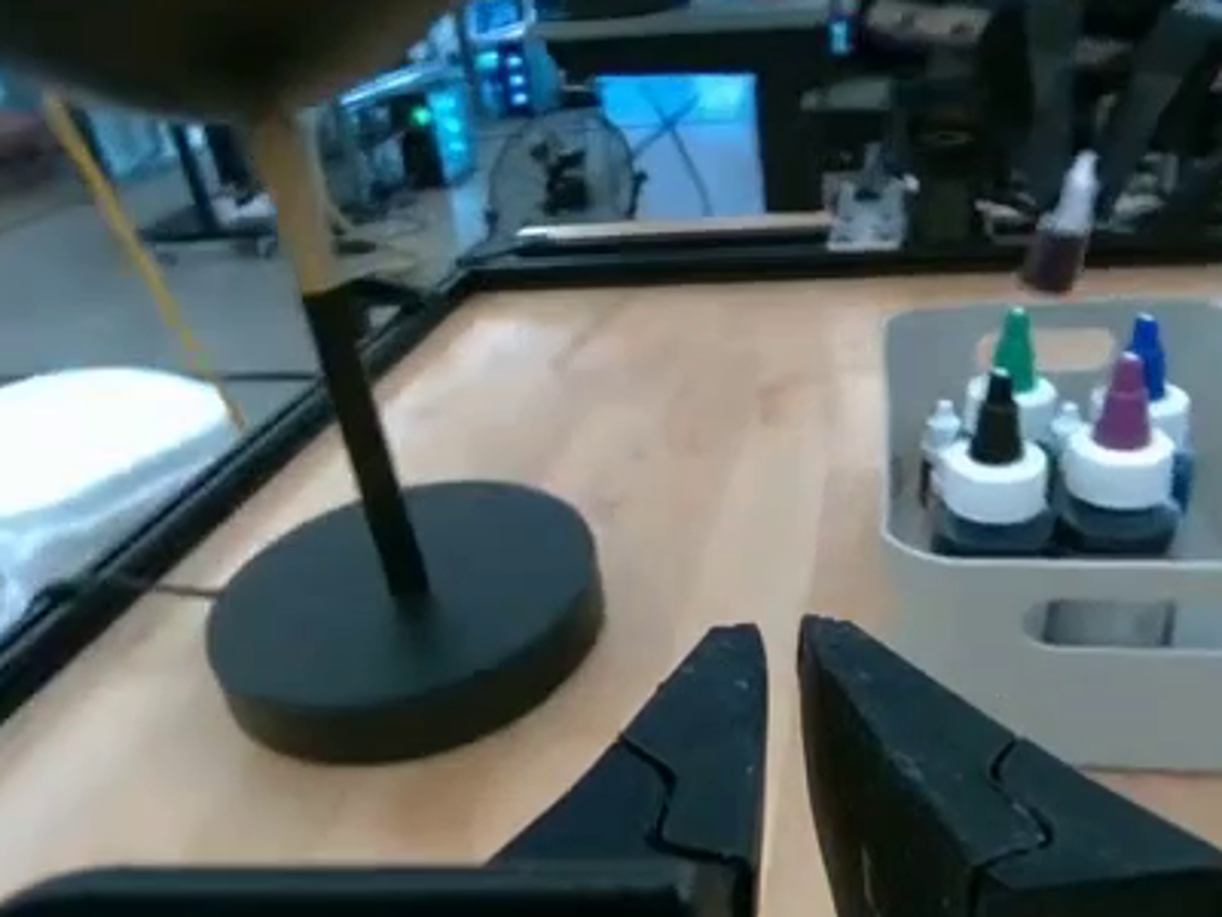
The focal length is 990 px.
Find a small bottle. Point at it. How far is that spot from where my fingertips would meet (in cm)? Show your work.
Where the fingertips would meet: pixel (768, 645), depth ≈ 11.0 cm
Small bottle: pixel (991, 475), depth ≈ 27.1 cm
Forward = object depth - fingertip depth = 27.1 - 11.0 = 16.1 cm
Right of the fingertips ≈ 7.6 cm
Down from the fingertips ≈ -1.8 cm
Straight-line distance = √(forward² + right² + down²) = √(16.1² + 7.6² + (-1.8)²) = 17.9 cm
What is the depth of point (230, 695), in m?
0.35
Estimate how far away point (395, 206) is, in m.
4.52
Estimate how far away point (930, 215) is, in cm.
70.7
